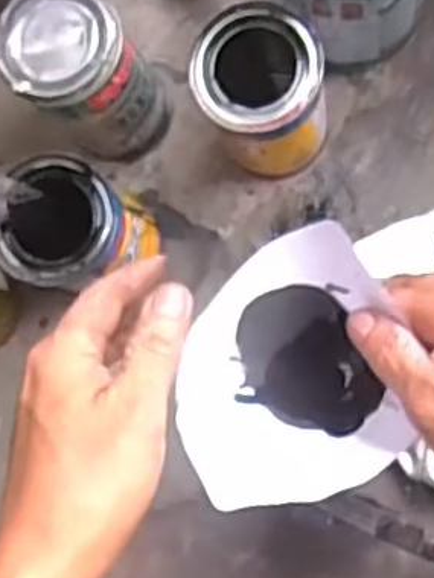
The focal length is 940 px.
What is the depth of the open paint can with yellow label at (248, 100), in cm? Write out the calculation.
Edges: (258, 1), (260, 177)
Real size: about 10.9 cm
Size in pixels = sqrt((260 - 258)^2 + (177 - 1)^2) = 176 px
Depth = focal length * real size / size in pixels = 940 * 10.9 / 176 = 58.2 cm
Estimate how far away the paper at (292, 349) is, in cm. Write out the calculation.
Edges: (309, 224), (309, 503)
Real size: about 13.5 cm
Size in pixels = 503 - 224 = 279 px
Depth = focal length * real size / size in pixels = 940 * 13.5 / 279 = 45.5 cm
